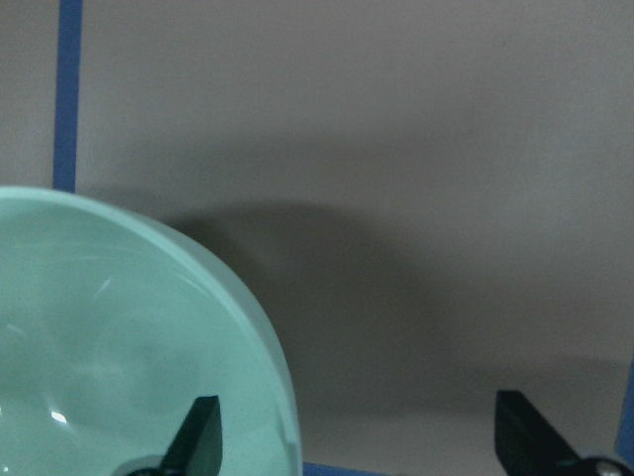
| viewer distance to the point at (187, 28) | 17 cm |
| further back: the point at (200, 102) or the point at (557, 435) | The point at (200, 102) |
| the point at (328, 252) range from camera | 18 cm |
| sensor-to-point at (324, 146) distance | 17 cm |
